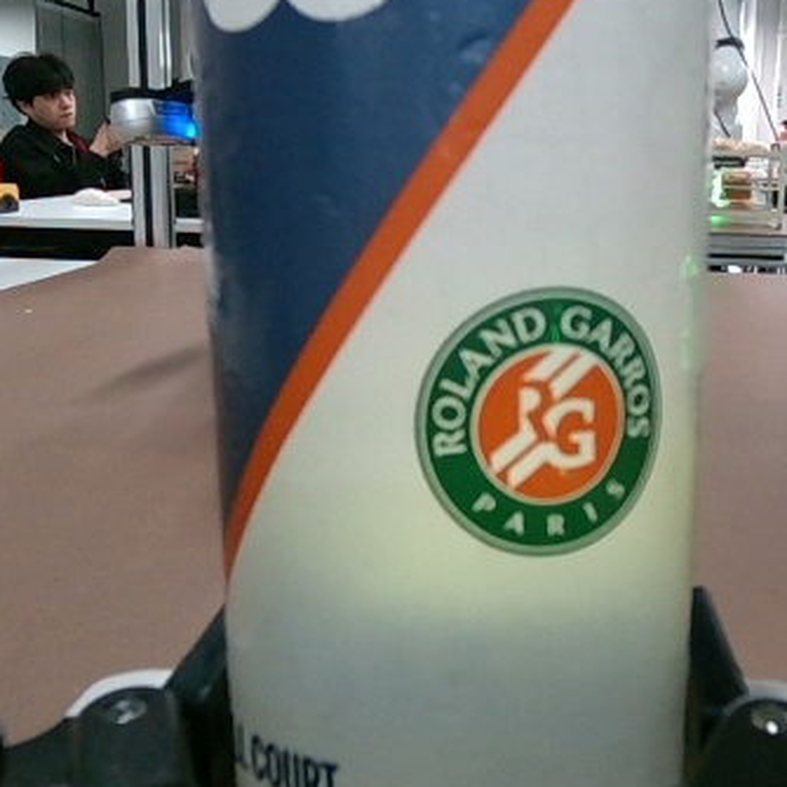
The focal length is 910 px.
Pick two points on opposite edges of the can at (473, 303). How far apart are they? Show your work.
Physical span ~ 5.6 cm
Edges: (210, 303), (701, 303)
Apparent span = 701 - 210 = 491 px
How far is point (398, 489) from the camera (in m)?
0.094
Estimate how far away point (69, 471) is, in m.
0.413
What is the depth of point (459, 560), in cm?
9.5
